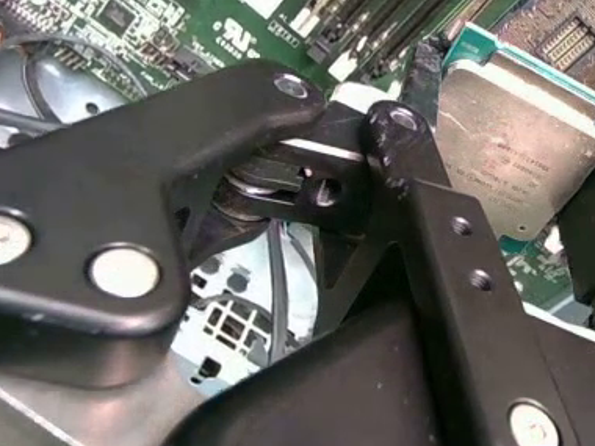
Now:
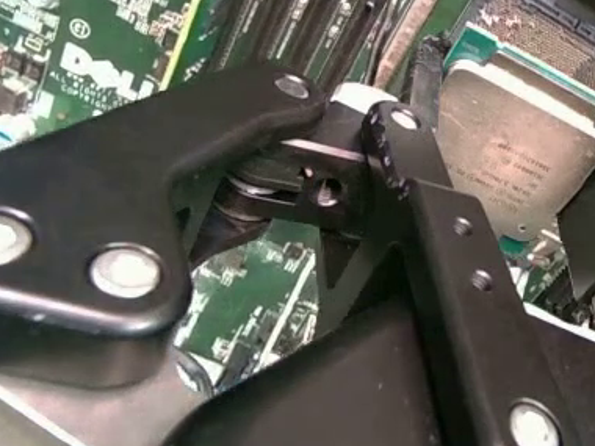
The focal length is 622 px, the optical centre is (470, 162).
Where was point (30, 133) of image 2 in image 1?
out of view
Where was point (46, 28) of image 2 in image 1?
out of view
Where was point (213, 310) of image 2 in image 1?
hidden
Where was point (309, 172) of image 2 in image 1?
on the gripper
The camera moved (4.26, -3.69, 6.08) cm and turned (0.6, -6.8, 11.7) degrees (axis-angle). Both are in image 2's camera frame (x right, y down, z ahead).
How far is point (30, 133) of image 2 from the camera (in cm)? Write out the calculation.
Same point in image 1: out of view, so can't triangulate
Estimated depth ~ 17.7 cm
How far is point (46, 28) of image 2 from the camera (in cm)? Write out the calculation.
Same point in image 1: out of view, so can't triangulate
Estimated depth ~ 16.2 cm
